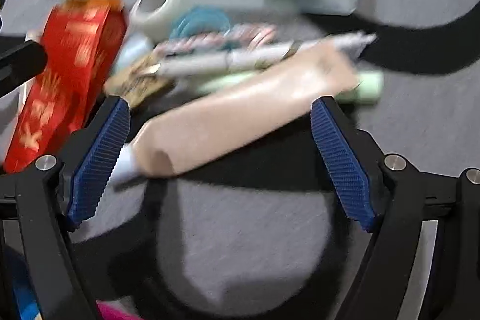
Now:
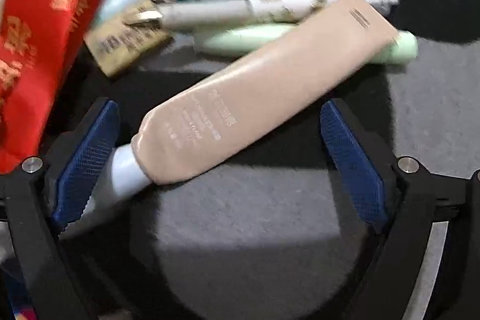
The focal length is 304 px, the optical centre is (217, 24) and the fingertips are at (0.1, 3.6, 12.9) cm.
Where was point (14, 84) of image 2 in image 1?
[48, 120]
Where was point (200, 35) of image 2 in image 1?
[191, 82]
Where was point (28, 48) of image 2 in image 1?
[58, 92]
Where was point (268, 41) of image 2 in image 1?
[243, 82]
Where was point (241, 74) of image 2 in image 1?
[217, 104]
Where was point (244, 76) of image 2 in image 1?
[220, 105]
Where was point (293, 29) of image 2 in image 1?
[265, 72]
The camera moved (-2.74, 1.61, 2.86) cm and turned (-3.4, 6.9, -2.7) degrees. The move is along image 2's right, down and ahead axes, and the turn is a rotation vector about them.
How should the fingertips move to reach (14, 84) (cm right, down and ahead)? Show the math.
Match in image 1: (48, 120)
Lens distortion: too large to triangulate
Depth by eye ≈ 11.9 cm
Right of the camera ≈ -9.7 cm
Down from the camera ≈ 2.8 cm
Offset = (right, down, depth) − fingertips = (-9.7, 2.8, 11.9) − (0.1, 3.6, 12.9) = (-9.8, -0.8, -1.0) cm
Is that point where the fingertips would close? no
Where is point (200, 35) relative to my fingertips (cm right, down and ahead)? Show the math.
Match in image 1: (191, 82)
Lens distortion: small
Without the rotation = (191, 82) rotated by (3.4, -6.9, 2.7) degrees = (152, 62)
Shift in x = 152 − 200 = -48 px
Pixels from centre = 152 − 217 = -65 px
Depth = (focal length × move right − pixels from centre × move ahead) / shift = (304 × (-2.74) − (-65) × 2.86) / (-48) = (-832.96 − (-185.9)) / (-48) = -647.06 / (-48) = 13.5 cm
Right of the camera = (x − centre x) × depth / focal length = (200 − 217) × 13.5 / 304 = -0.8 cm
Down from the camera = (y − centre y) × depth / focal length = (35 − 24) × 13.5 / 304 = 0.5 cm
Offset = (right, down, depth) − fingertips = (-0.8, 0.5, 13.5) − (0.1, 3.6, 12.9) = (-0.9, -3.1, 0.6) cm
Is that point where the fingertips would close? no
